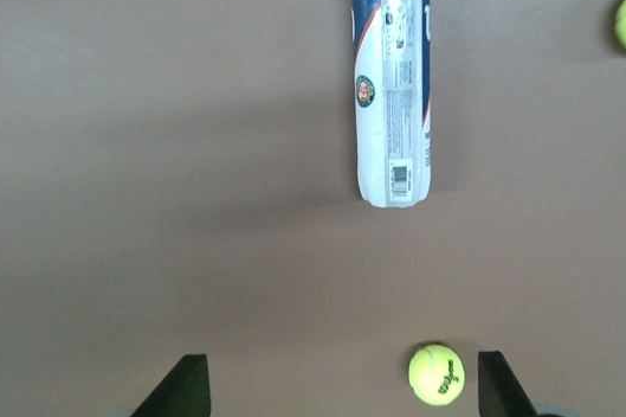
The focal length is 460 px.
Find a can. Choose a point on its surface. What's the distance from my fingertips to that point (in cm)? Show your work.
Where the fingertips would meet: at (344, 359), depth ≈ 16.4 cm
Can: at (391, 7), depth ≈ 40.1 cm
Forward = object depth - fingertip depth = 40.1 - 16.4 = 23.7 cm
Right of the fingertips ≈ 2.5 cm
Down from the fingertips ≈ -22.2 cm
Straight-line distance = √(forward² + right² + down²) = √(23.7² + 2.5² + (-22.2)²) = 32.6 cm
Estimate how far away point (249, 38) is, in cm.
46.9
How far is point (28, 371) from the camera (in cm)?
60.8
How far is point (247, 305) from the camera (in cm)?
57.1
